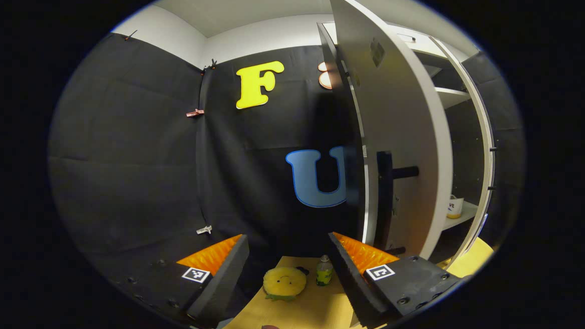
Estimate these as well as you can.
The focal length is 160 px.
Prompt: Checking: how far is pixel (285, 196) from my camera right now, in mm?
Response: 764 mm

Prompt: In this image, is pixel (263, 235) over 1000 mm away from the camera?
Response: no

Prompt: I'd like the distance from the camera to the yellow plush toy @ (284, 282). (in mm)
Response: 459 mm

